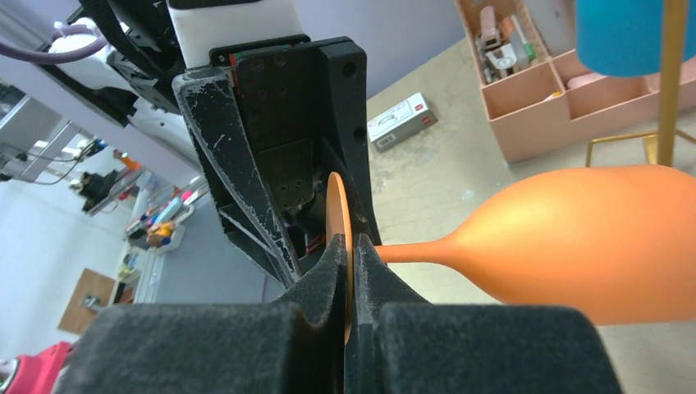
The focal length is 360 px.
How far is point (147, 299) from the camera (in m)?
0.78
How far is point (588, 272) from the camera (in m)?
0.14
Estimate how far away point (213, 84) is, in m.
0.14
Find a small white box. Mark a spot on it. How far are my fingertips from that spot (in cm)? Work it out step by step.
Where the fingertips would meet: at (350, 239), depth ≈ 15.0 cm
Small white box: at (409, 116), depth ≈ 58.9 cm
Ahead = object depth - fingertip depth = 58.9 - 15.0 = 43.9 cm
Right of the fingertips ≈ 9.3 cm
Down from the fingertips ≈ -15.7 cm
Distance = √(ahead² + right² + down²) = √(43.9² + 9.3² + (-15.7)²) = 47.5 cm
